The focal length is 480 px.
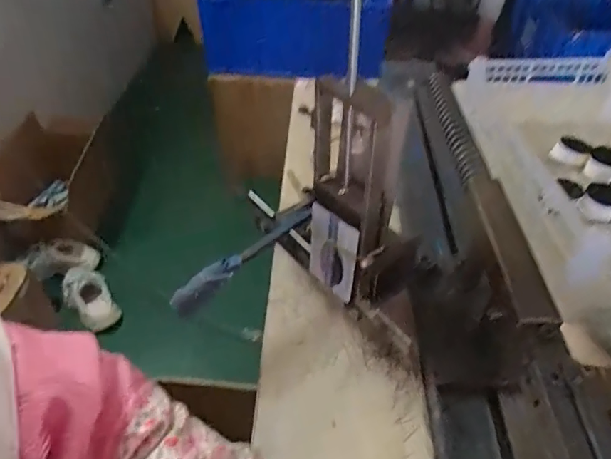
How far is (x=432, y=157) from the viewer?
0.643 m

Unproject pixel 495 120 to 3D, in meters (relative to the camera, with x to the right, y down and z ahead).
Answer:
(0.288, -0.166, 0.729)

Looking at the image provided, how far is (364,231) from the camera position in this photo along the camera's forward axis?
1.256 feet

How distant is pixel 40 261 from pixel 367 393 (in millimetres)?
1357

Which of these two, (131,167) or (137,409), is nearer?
(137,409)

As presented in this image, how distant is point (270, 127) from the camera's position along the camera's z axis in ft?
5.617

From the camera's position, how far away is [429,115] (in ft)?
2.113

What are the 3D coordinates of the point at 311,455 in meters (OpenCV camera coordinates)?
(0.005, 0.202, 0.429)

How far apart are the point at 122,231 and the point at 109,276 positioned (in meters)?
0.167

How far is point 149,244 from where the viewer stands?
1.548m

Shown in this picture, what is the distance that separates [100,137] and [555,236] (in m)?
1.115

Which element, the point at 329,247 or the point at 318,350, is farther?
the point at 318,350

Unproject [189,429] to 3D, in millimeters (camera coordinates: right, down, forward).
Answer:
(-70, 121, 291)

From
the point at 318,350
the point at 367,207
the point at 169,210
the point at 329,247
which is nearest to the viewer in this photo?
the point at 367,207

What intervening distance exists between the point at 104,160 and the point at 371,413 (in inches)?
44.05

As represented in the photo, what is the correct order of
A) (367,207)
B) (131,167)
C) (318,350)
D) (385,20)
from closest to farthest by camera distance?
(367,207) → (318,350) → (385,20) → (131,167)

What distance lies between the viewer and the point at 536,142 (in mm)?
729

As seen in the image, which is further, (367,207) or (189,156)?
(189,156)

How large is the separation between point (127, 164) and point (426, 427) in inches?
45.31

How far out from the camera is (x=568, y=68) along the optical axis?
2.284 feet

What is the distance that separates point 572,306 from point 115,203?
4.143 feet

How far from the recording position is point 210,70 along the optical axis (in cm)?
169.3

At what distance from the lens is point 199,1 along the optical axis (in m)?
1.296
